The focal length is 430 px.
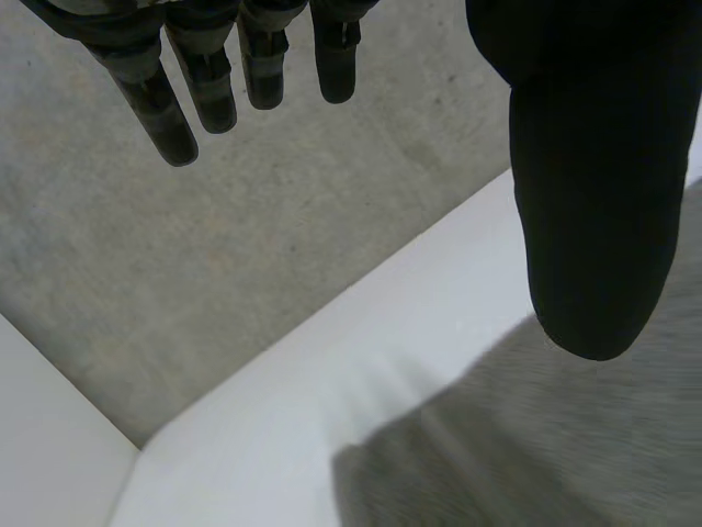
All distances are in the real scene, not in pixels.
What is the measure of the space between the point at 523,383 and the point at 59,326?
0.604 metres

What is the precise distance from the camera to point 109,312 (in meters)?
0.600

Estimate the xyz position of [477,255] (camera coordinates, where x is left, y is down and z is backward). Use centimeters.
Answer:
(-14.0, -1.3, -47.9)

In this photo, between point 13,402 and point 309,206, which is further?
point 309,206

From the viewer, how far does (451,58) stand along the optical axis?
64.7cm

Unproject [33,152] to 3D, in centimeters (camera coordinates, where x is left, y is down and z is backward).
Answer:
(40.9, -14.8, -54.8)

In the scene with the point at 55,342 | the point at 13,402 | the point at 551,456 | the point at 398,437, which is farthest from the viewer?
the point at 55,342

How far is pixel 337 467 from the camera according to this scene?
31.2cm

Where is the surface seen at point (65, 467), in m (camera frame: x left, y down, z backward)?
(0.325, 0.227, -0.484)

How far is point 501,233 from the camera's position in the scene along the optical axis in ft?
1.609

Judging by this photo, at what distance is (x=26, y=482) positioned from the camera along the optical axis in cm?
43.2

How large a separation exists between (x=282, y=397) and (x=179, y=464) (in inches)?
5.84

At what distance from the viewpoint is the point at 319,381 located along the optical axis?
0.449 metres

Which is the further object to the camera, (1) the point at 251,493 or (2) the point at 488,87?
(2) the point at 488,87

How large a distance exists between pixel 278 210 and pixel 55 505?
0.427 meters

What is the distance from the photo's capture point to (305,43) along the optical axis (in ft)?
1.963

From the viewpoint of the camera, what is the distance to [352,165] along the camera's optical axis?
25.22 inches

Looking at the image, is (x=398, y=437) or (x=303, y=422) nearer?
(x=398, y=437)

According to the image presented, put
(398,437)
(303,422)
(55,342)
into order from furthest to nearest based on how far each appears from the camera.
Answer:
(55,342) → (303,422) → (398,437)

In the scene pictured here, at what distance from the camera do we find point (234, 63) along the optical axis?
0.580 m

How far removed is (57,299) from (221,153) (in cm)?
29.9

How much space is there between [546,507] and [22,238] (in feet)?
2.152

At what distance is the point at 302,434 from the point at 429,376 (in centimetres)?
12.9
